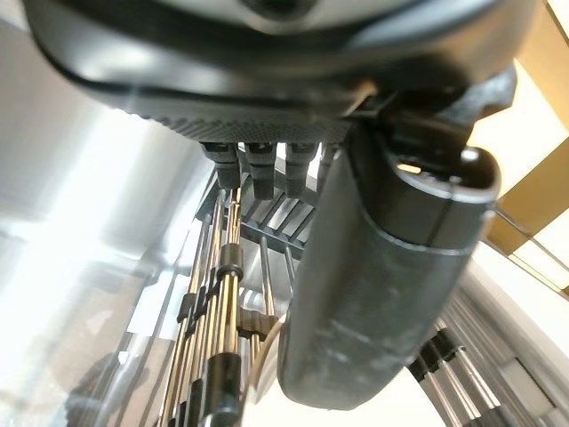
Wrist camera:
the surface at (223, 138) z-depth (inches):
3
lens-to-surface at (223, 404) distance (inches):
4
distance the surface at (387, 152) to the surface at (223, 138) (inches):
2
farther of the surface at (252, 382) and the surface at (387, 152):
surface at (252, 382)
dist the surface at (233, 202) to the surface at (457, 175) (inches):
7
